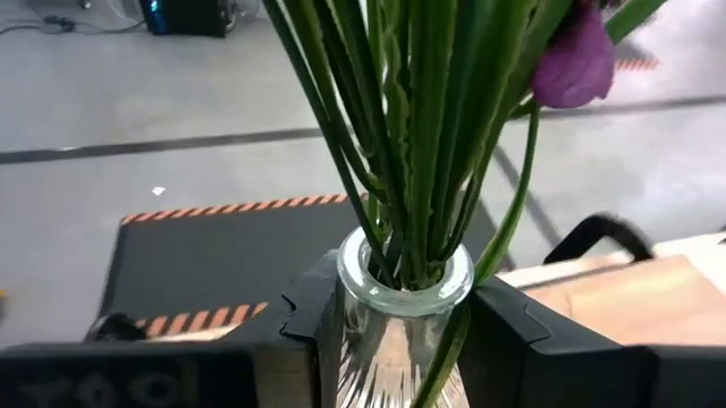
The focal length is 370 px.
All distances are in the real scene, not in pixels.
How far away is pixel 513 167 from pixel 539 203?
233 millimetres

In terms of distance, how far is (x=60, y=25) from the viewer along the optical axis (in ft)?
7.499

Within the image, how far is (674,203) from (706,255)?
1915 mm

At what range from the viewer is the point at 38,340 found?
3.773 feet

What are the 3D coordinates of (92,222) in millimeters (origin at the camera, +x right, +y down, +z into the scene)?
(-1075, 62, 1430)

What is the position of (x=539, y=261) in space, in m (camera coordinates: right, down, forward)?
(0.715, 0.223, 1.501)

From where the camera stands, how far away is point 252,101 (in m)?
2.001

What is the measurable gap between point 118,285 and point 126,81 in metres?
1.301

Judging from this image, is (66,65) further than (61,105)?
Yes

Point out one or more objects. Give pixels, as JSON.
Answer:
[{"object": "clear ribbed glass vase", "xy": [399, 341]}]

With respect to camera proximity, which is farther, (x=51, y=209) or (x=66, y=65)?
(x=66, y=65)

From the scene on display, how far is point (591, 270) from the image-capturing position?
11.99 inches

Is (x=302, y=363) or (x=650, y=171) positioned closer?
(x=302, y=363)

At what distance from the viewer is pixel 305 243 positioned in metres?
1.445

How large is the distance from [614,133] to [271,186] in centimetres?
192.5

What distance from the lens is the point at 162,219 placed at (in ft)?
4.780

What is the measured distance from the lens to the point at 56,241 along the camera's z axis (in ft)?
4.482

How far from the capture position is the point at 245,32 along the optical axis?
8.057 feet
